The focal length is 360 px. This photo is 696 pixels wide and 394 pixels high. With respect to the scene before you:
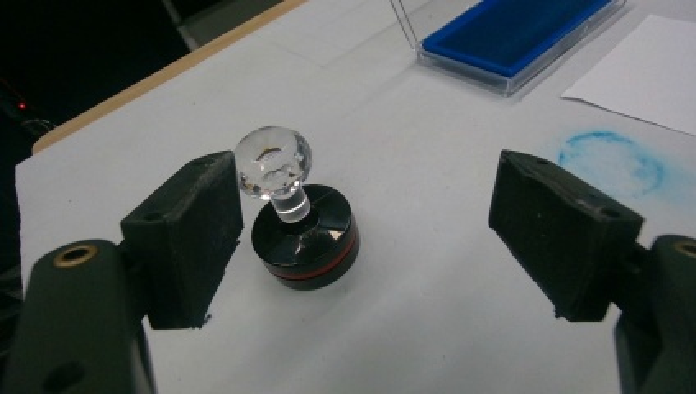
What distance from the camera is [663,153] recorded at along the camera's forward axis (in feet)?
0.596

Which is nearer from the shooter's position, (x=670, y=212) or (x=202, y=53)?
(x=670, y=212)

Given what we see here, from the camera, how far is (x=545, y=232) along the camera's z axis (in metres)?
0.085

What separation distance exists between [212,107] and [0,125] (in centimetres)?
148.8

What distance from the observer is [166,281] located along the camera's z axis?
2.89 inches

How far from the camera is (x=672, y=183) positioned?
0.558 feet

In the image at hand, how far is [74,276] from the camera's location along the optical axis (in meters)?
0.063

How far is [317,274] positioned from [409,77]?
0.184 m

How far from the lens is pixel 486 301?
156 millimetres

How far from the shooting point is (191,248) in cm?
7.7

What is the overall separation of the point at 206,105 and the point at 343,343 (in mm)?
266

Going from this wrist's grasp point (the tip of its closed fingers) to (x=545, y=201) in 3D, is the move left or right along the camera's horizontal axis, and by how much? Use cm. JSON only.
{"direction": "right", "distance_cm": 4.2}

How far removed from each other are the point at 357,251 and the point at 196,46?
65.68 inches

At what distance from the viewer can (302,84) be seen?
12.40 inches

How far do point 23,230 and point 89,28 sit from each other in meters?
1.474

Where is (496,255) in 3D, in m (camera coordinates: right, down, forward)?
(0.070, 0.027, 0.169)

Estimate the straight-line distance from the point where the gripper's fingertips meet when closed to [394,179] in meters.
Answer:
0.110

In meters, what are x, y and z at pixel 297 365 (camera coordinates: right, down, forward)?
(-0.023, 0.075, 0.158)

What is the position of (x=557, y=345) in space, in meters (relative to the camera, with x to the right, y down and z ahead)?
(0.082, 0.058, 0.139)

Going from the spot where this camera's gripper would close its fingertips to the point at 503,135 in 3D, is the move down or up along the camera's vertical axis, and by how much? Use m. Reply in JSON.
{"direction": "up", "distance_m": 0.033}

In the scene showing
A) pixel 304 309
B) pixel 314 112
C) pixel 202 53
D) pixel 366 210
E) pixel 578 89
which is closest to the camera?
pixel 304 309

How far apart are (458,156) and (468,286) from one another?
84 millimetres

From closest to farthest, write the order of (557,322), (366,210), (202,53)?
1. (557,322)
2. (366,210)
3. (202,53)

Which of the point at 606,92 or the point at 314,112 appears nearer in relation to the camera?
the point at 606,92

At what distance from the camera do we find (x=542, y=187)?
0.281 ft

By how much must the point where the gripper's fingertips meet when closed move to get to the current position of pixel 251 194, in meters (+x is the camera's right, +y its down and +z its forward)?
(-0.045, 0.003, 0.041)

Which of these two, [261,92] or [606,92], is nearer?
[606,92]
